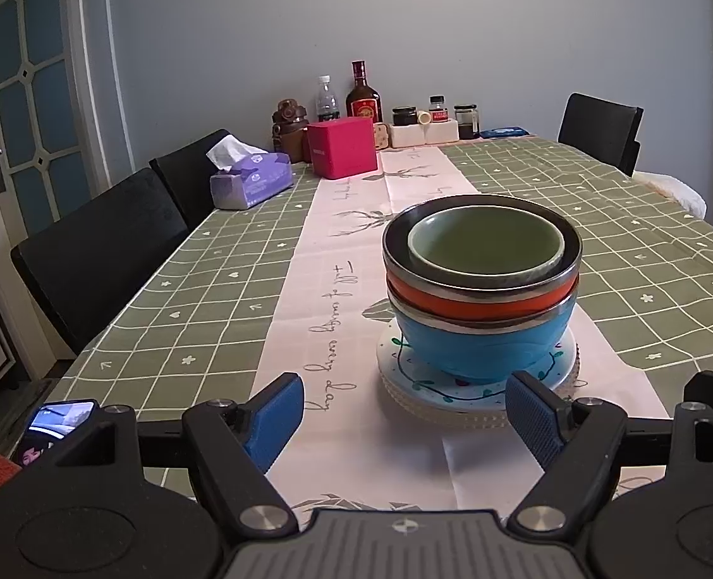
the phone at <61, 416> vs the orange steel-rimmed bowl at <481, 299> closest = orange steel-rimmed bowl
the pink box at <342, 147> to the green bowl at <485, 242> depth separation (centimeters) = 66.9
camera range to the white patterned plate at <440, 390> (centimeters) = 30.1
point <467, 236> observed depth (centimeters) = 31.6
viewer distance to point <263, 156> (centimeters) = 92.6
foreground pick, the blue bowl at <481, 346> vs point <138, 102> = blue bowl at <481, 346>
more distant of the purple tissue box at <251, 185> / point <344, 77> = point <344, 77>
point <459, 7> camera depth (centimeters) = 116.4
